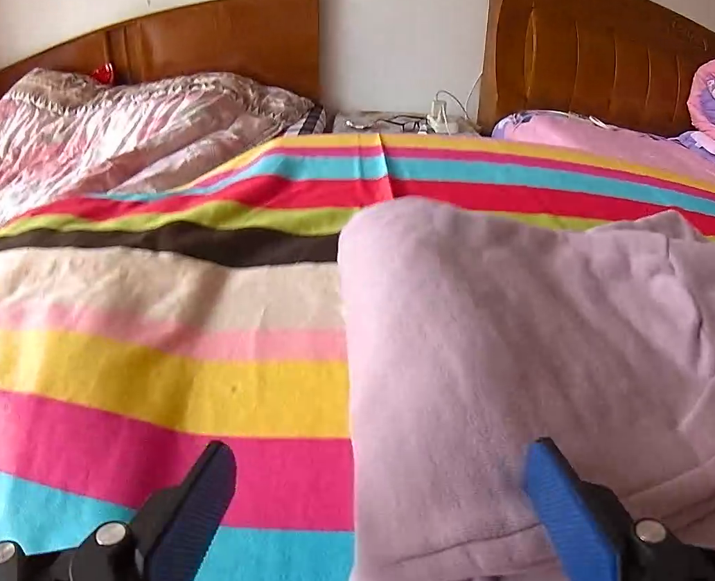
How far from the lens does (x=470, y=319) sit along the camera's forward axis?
17.7 cm

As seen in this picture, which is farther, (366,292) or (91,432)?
(366,292)

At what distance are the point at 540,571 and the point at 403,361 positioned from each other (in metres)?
0.096

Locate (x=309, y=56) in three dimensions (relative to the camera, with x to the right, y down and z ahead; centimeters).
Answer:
(-18.3, -85.3, 138.6)

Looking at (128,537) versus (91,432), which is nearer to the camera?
(128,537)

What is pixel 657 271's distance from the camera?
0.222 m

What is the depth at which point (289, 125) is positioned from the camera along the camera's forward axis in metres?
1.255

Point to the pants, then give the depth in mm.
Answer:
(558, 364), 171 mm

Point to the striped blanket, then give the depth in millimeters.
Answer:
(107, 378), 183 millimeters

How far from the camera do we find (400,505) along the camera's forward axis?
12.6cm

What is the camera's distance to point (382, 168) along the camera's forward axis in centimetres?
42.8

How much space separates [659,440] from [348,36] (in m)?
1.592

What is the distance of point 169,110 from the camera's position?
1.096 meters

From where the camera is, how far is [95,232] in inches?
11.68

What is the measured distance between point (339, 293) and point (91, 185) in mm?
732

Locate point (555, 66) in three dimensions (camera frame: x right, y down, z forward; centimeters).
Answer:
(69.7, -83.6, 128.2)

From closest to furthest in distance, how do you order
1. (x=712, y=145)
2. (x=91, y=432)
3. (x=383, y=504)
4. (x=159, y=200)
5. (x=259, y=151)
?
(x=383, y=504), (x=91, y=432), (x=159, y=200), (x=259, y=151), (x=712, y=145)

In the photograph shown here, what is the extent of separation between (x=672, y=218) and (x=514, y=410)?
12.52 inches

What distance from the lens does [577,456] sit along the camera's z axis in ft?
0.452
